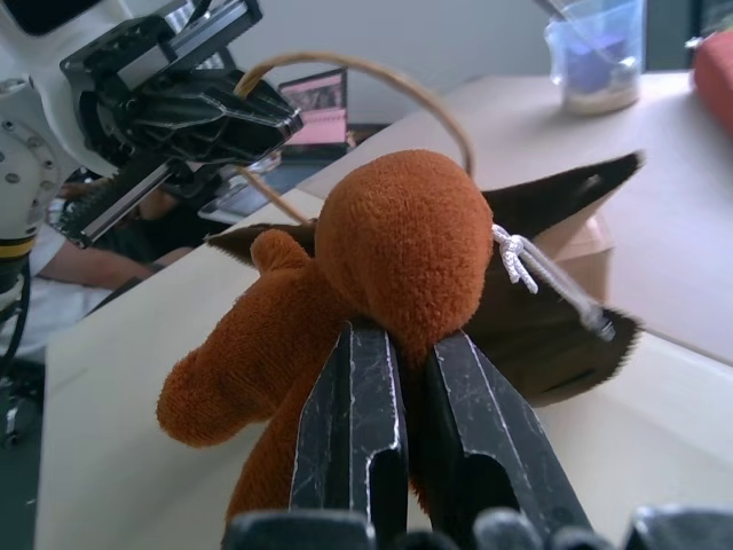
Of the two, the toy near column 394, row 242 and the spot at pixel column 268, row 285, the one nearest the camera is the toy near column 394, row 242.
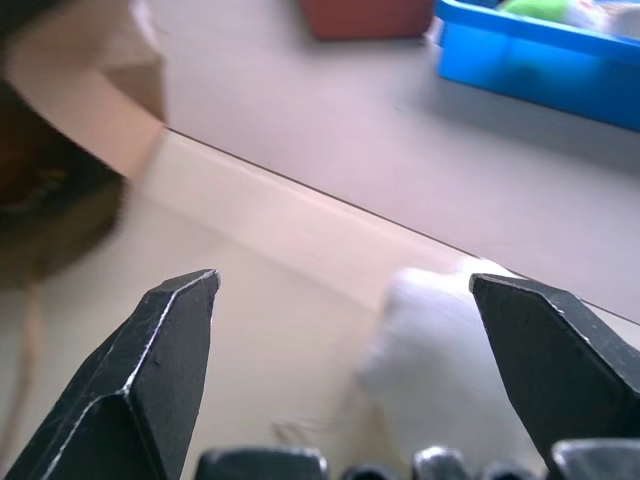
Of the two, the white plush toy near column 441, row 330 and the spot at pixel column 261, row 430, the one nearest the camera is the white plush toy near column 441, row 330.
